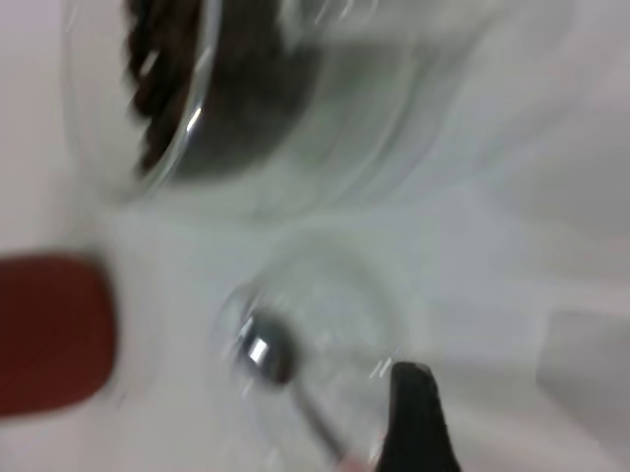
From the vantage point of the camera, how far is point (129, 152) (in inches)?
7.37

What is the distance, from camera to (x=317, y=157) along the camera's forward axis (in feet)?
0.719

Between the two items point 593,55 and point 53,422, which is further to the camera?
point 53,422

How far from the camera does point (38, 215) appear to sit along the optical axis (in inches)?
17.43

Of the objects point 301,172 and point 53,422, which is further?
point 53,422

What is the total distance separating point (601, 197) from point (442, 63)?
6.1 centimetres

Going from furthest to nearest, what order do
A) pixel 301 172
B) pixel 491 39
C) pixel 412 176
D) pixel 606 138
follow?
1. pixel 301 172
2. pixel 412 176
3. pixel 491 39
4. pixel 606 138

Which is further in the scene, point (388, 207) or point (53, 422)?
point (53, 422)

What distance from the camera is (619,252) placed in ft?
0.468

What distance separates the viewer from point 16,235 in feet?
1.581

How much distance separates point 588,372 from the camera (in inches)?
5.89

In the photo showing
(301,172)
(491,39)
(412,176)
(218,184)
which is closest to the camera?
(491,39)

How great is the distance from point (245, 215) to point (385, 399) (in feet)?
0.323

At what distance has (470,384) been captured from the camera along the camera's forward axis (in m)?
0.175

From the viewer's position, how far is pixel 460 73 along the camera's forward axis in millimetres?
172

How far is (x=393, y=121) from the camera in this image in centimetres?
19.2

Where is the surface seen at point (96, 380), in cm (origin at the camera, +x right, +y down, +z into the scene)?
(-12.0, 7.9, 34.2)

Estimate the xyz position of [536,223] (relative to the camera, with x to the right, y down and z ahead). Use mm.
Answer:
(59, -5, 158)

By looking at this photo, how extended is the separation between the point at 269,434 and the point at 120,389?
139mm

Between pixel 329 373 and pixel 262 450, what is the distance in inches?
2.25

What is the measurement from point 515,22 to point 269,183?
11.3 centimetres

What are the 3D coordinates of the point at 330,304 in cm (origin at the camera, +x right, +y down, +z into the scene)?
(0.7, 2.3, 21.7)

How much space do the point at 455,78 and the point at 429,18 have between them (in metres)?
0.021
